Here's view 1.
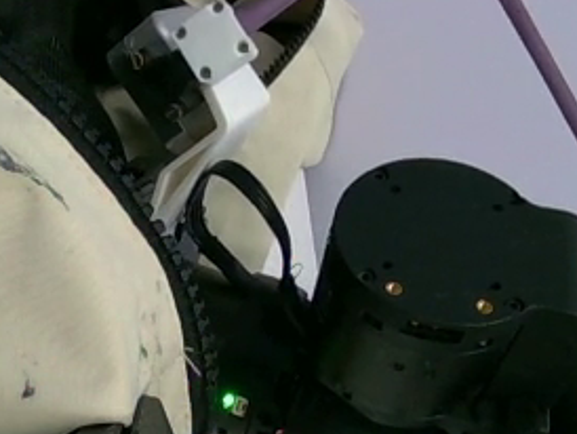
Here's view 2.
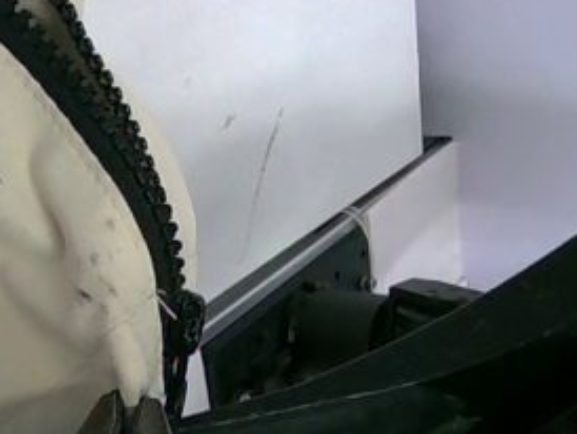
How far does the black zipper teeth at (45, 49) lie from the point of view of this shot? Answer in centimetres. 15.2
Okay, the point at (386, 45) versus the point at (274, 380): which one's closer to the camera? point at (274, 380)
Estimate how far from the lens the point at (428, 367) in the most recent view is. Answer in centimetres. 18.7
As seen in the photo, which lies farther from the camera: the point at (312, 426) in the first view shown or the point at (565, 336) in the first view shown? point at (312, 426) in the first view shown
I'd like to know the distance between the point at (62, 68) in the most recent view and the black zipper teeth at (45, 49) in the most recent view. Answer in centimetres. 0.5
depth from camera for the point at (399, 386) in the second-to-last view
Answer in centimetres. 22.7
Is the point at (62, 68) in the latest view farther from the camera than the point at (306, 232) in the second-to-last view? No.
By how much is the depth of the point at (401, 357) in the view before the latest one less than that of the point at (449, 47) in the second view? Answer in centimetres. 50.4
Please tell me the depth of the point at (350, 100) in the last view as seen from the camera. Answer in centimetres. 60.1
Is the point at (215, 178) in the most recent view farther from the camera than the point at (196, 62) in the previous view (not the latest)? Yes.
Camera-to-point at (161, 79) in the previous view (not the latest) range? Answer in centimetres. 25.5
